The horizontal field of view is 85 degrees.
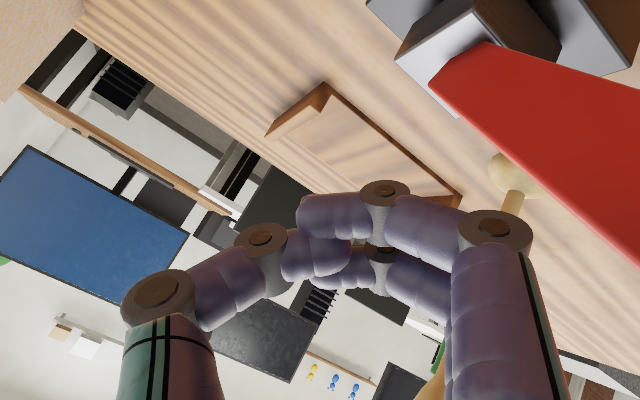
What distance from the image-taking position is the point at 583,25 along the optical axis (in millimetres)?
161

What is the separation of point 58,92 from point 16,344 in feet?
7.78

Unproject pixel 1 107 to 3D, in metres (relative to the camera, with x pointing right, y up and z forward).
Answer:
(-2.080, 0.604, 2.290)

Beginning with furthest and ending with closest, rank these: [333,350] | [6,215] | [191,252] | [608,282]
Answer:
[333,350], [191,252], [6,215], [608,282]

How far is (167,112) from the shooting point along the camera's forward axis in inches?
145.02

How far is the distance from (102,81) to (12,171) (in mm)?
754

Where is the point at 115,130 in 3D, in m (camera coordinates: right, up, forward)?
(-2.145, 0.729, 3.678)

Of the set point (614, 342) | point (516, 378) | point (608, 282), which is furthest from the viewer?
point (614, 342)

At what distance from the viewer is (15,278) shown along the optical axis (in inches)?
129.57

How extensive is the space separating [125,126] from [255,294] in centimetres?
425.8

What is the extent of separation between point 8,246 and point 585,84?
2468 mm

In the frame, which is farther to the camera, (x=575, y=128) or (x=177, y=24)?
(x=177, y=24)

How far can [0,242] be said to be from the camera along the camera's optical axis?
183.6cm

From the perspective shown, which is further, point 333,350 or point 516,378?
point 333,350

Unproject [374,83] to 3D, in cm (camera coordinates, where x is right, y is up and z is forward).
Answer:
(5.4, 11.5, 34.7)

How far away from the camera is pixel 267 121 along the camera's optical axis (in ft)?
1.86

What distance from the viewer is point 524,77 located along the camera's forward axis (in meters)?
0.12

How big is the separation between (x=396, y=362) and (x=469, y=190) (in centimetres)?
527.6

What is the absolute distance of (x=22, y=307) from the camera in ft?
10.85

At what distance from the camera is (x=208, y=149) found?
4.00m

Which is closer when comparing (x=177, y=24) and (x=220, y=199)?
(x=177, y=24)

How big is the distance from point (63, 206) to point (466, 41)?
2.34 m

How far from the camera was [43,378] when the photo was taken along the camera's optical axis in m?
3.35
